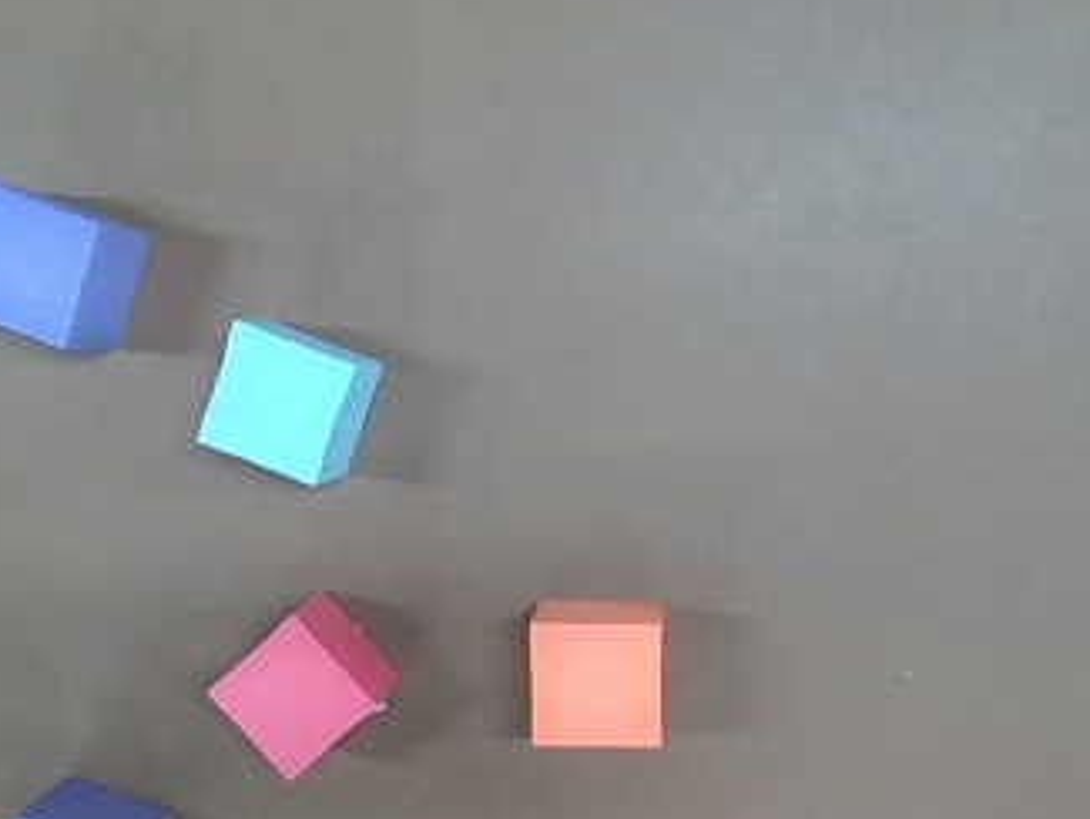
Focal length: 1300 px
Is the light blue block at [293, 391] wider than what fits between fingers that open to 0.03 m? Yes.
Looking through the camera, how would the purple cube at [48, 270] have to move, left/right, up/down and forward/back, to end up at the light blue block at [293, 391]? Right: 0.109 m, then down: 0.054 m, then forward: 0.006 m.
